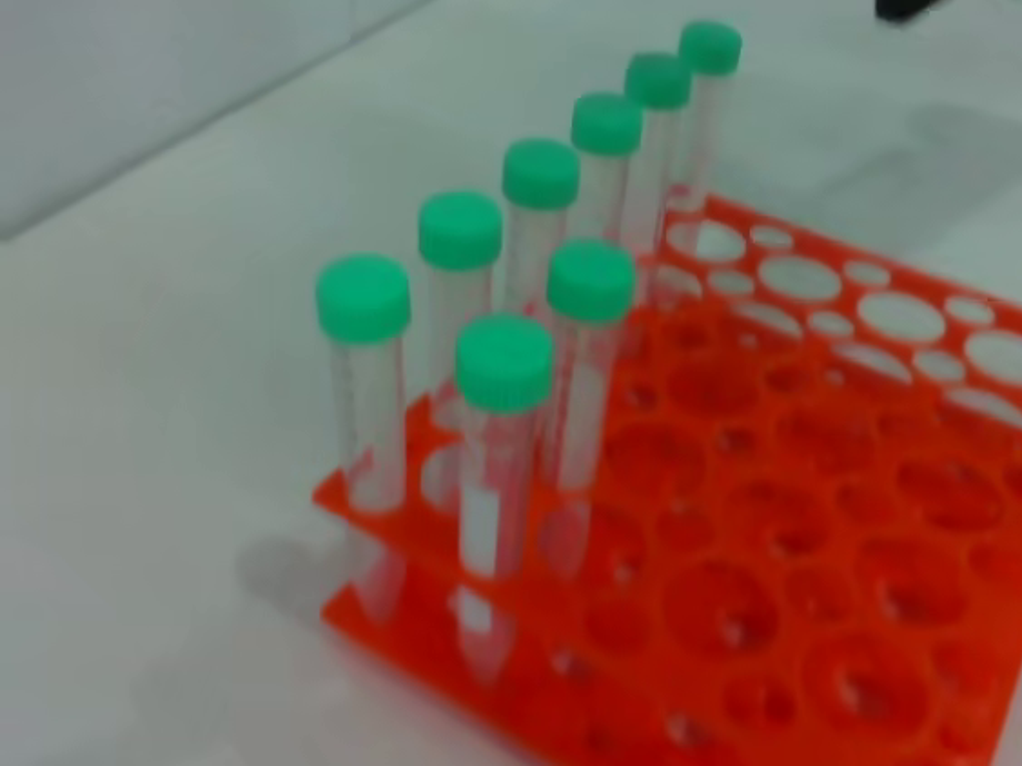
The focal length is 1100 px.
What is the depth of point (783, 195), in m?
0.522
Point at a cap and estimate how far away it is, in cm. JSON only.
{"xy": [360, 293], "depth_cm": 23.7}
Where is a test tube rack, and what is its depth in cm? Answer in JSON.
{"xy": [832, 498], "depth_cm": 28.8}
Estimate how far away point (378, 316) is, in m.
0.236
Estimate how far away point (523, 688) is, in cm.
28.7
